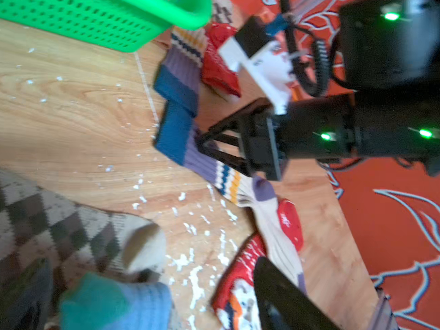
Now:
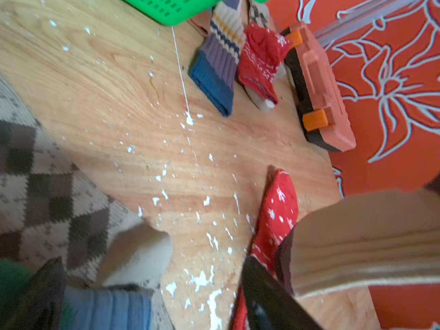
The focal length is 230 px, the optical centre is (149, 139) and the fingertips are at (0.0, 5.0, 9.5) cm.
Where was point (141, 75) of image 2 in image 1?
[111, 103]
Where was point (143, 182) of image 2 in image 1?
[123, 193]
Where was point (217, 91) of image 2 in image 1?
[181, 98]
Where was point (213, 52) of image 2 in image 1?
[175, 63]
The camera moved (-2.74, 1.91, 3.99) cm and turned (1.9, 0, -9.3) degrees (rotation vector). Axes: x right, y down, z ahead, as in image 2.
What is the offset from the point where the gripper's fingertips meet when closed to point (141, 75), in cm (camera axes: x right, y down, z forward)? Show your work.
In image 1: (111, 103)
Lens distortion: small
Corrected for the turn = (111, 103) rotated by (-1.9, 0, 9.3) degrees = (117, 105)
Disparity in y = 105 - 75 = 30 px
Pixels from centre = 105 - 139 = -34 px
Depth = (focal length · move down - pixels from centre · move ahead) / disparity = (230 · 1.91 - (-34) · 3.99) / 30 = (439.3 - (-135.66)) / 30 = 574.96 / 30 = 19.2 cm
Right of the camera ≈ -0.7 cm
Down from the camera ≈ -5.0 cm
Offset = (right, down, depth) - fingertips = (-0.7, -5.0, 19.2) - (0.0, 5.0, 9.5) = (-0.7, -10.0, 9.7) cm
Between the fingers? no
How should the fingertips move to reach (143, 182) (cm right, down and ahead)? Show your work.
In image 1: (123, 193)
Lens distortion: small
Corrected for the turn = (123, 193) rotated by (-1.9, 0, 9.3) degrees = (114, 196)
Disparity in x = 114 - 143 = -29 px
Pixels from centre = 114 - 149 = -35 px
Depth = (focal length · move right - pixels from centre · move ahead) / disparity = (230 · (-2.74) - (-35) · 3.99) / (-29) = (-630.2 - (-139.65)) / (-29) = -490.55 / (-29) = 16.9 cm
Right of the camera ≈ -0.4 cm
Down from the camera ≈ 3.0 cm
Offset = (right, down, depth) - fingertips = (-0.4, 3.0, 16.9) - (0.0, 5.0, 9.5) = (-0.4, -2.0, 7.4) cm
Between the fingers? no
